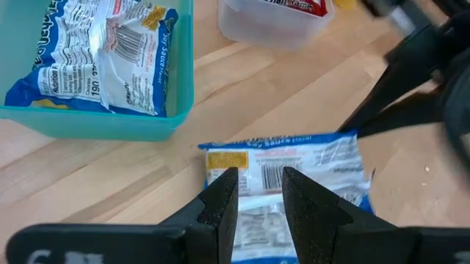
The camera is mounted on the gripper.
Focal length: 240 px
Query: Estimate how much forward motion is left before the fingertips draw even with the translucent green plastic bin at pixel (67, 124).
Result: About 5.8 centimeters along the axis.
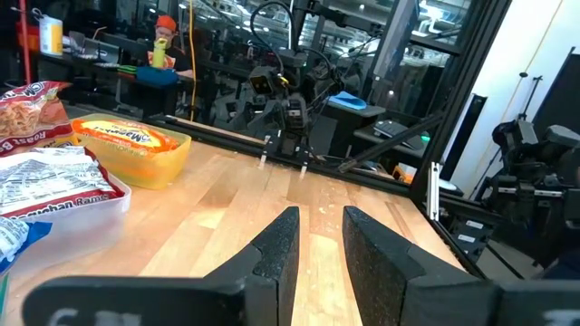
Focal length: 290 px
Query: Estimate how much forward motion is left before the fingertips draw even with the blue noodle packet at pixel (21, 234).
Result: About 8.0 centimeters along the axis.
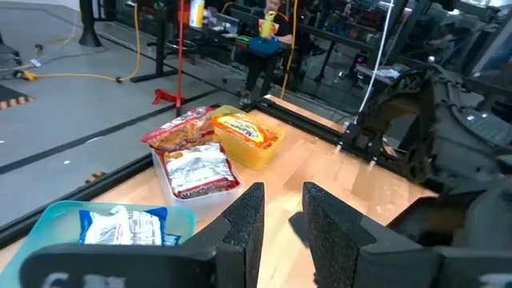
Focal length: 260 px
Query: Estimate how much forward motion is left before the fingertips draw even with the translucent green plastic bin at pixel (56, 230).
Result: About 19.9 centimeters along the axis.
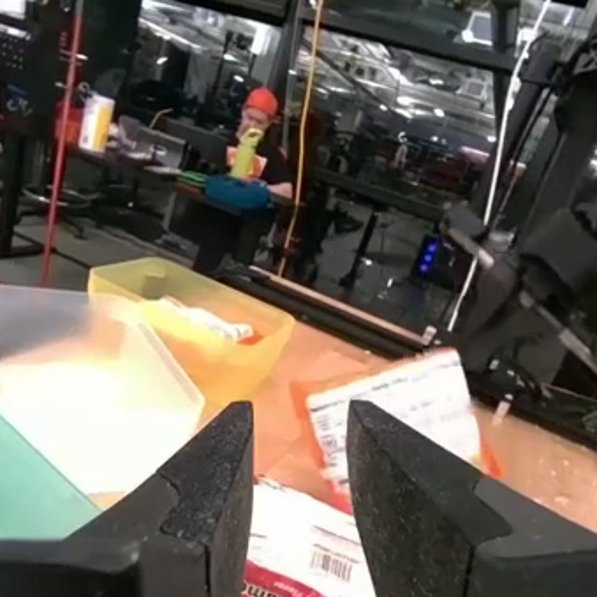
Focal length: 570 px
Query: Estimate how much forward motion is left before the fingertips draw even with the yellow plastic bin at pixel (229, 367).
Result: About 37.7 centimeters along the axis.
